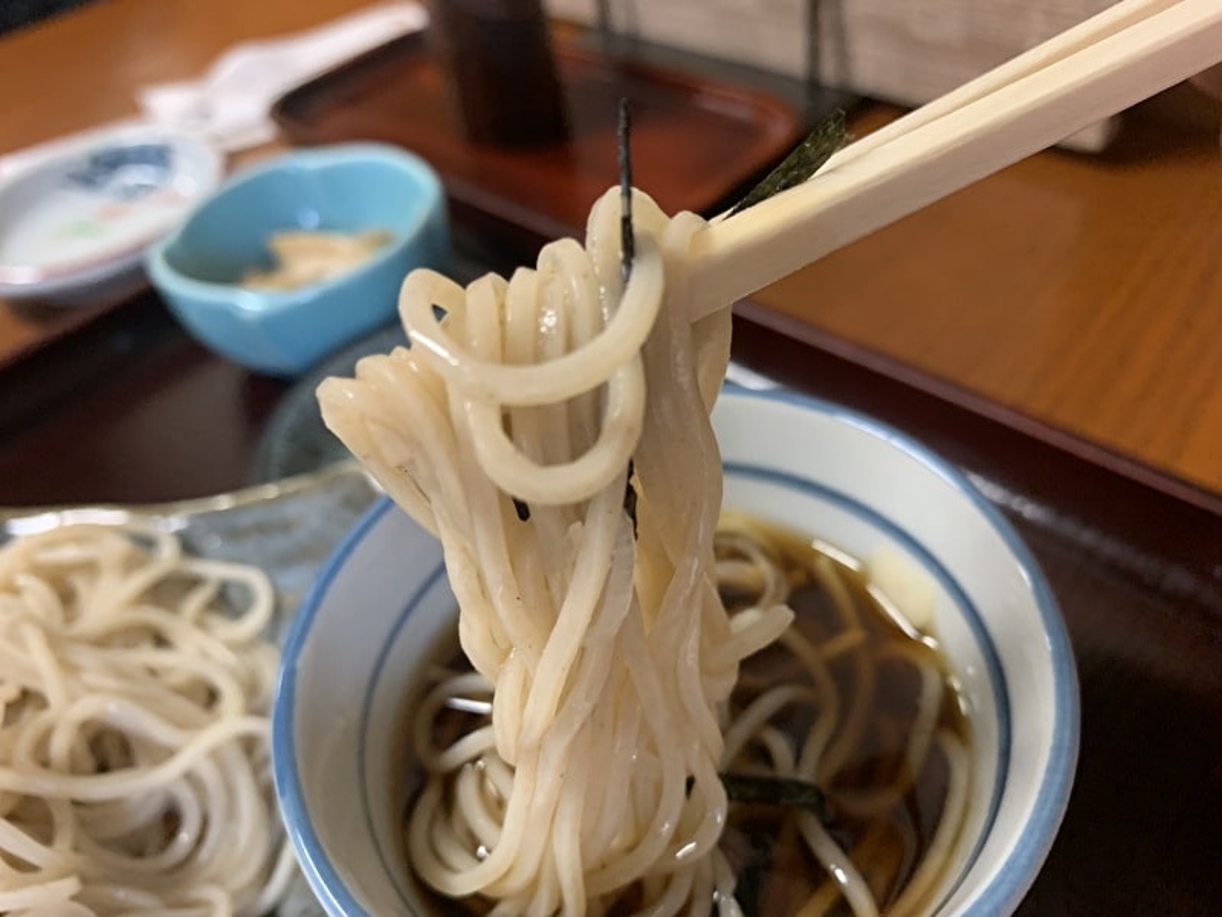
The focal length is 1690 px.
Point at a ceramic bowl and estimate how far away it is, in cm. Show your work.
Location: (313, 208)
Opposite edges: (173, 312), (439, 187)
Span in the image = sqrt((439 - 173)^2 + (312 - 187)^2) = 294 px
Real span ≈ 9.0 cm
Distance from the camera = focal length * real span / span in the image = 1690 * 9.0 / 294 = 51.7 cm
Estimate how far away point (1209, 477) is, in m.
0.386
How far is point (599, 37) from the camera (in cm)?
58.9
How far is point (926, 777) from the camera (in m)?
0.378
